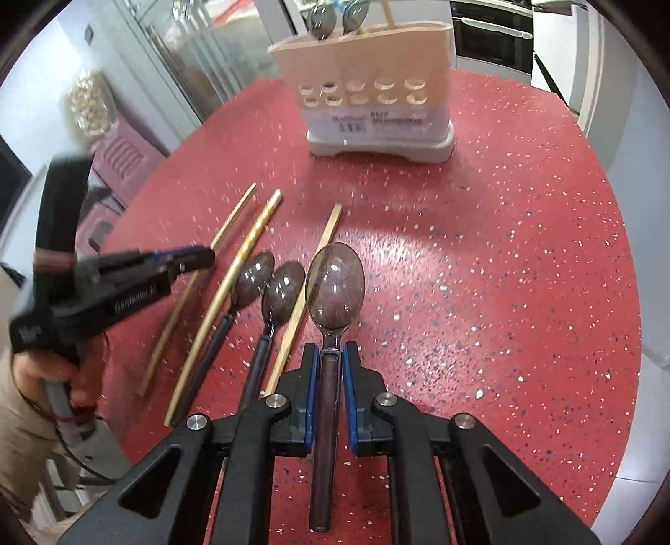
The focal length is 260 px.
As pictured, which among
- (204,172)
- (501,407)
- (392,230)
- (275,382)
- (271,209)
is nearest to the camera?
(501,407)

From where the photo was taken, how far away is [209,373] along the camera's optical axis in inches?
6.80

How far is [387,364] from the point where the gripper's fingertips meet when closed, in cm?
3.8

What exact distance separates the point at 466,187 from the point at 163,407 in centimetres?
31.9

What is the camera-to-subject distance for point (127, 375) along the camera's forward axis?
195mm

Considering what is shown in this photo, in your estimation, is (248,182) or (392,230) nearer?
(392,230)

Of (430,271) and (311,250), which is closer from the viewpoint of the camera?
(430,271)

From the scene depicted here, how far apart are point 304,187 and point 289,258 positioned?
83 mm

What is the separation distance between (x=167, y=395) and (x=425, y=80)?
32.7cm

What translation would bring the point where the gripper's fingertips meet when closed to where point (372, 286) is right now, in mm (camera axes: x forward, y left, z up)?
(41, -29, 37)

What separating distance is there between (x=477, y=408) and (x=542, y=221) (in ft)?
0.51

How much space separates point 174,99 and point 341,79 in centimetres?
109.2

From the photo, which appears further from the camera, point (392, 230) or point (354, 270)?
point (392, 230)

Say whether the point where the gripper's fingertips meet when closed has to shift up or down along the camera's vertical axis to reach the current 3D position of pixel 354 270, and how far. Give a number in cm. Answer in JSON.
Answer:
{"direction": "up", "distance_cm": 4.5}

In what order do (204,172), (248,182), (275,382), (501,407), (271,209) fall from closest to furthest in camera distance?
(501,407)
(275,382)
(271,209)
(248,182)
(204,172)

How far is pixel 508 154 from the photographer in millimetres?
192

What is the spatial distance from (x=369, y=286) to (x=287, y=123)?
0.29m

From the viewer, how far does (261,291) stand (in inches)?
7.50

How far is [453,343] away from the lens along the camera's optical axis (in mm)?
139

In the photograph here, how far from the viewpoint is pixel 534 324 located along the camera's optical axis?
0.412 ft

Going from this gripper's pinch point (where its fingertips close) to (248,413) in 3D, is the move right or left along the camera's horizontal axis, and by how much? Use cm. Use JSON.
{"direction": "left", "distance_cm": 2.6}

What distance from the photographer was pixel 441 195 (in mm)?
189

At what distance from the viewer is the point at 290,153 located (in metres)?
0.27

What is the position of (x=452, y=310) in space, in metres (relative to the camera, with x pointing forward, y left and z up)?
(0.147, -0.078, -0.015)

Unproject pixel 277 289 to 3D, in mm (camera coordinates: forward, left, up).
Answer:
(183, 36, -2)

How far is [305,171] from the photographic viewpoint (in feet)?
0.81

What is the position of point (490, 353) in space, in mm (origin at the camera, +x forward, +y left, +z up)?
(129, -97, -40)
